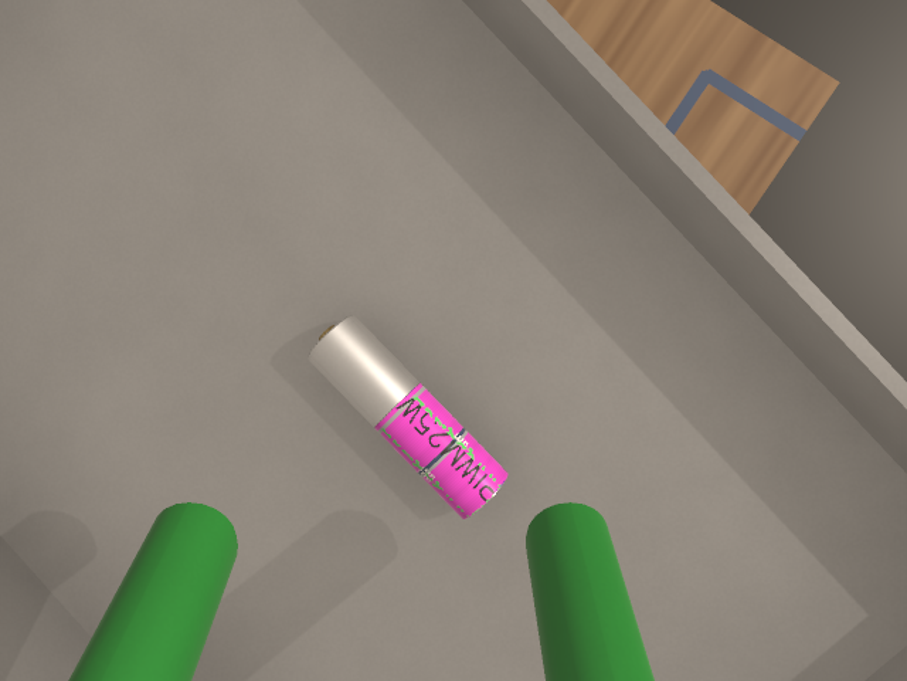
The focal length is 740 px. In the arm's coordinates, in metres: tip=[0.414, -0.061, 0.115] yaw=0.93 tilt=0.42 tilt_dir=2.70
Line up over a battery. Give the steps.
Battery: at (407, 416)
Spot straight below the gripper: (415, 477)
Error right in the image ≈ 0.000 m
Error up in the image ≈ 0.016 m
Image right, in the arm's axes = (cos(yaw), sin(yaw)) = (cos(0.93), sin(0.93)) = (0.598, 0.802)
Image up, in the arm's axes = (-sin(yaw), cos(yaw)) = (-0.802, 0.598)
Move = error right × image right + error up × image up = 0.000 × (0.598, 0.802) + 0.016 × (-0.802, 0.598) = (-0.013, 0.010) m
Target = tip + move = (0.414, -0.061) + (-0.013, 0.010) = (0.401, -0.051) m
Distance to move = √((-0.013)² + 0.010²) = 0.016 m
Lined up before the move (within 0.02 m)? 0.016 < 0.02, so yes
